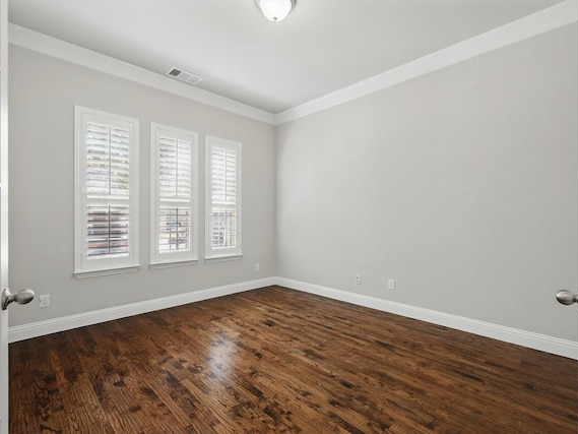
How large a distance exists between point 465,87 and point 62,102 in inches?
164

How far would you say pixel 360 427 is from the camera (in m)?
1.78

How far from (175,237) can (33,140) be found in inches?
70.1

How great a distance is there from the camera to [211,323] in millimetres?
3476

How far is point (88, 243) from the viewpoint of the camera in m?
3.43

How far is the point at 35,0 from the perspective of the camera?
8.68 feet

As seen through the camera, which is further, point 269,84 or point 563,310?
point 269,84

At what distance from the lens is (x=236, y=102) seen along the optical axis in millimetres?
4827

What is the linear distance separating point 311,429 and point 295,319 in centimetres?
186

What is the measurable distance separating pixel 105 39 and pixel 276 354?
348 centimetres

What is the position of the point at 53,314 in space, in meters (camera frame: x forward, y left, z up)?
(3.21, 2.38, -0.99)

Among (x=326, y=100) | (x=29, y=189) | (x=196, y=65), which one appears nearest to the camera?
(x=29, y=189)

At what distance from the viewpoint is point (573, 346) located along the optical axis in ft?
8.58

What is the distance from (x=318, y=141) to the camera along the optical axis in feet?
15.6

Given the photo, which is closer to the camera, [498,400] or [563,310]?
[498,400]

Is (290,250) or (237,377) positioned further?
(290,250)

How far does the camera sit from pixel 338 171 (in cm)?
447

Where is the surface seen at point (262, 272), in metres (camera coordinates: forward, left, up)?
(5.27, 0.44, -0.93)

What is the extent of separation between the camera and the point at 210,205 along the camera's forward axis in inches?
179

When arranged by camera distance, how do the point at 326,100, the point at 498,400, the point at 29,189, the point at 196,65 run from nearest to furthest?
the point at 498,400
the point at 29,189
the point at 196,65
the point at 326,100

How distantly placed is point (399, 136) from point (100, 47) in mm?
3461

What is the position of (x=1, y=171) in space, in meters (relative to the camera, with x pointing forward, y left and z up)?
(0.87, 0.78, 0.12)

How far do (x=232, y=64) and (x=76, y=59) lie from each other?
5.31 ft
